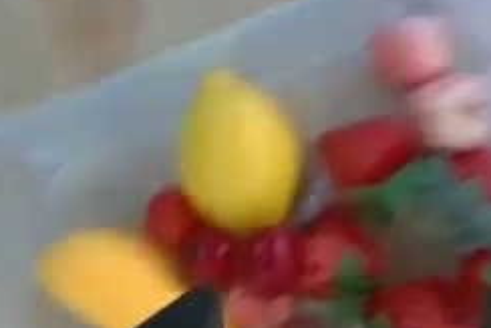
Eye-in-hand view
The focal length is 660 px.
Operator: Tell me how far into the scene the orange banana sits, measured from the camera.
Robot: About 229 mm.
Operator: How wide is the yellow lemon where the fingers would close on it?
Robot: About 41 mm.
Operator: depth from camera for the yellow lemon
Robot: About 217 mm.
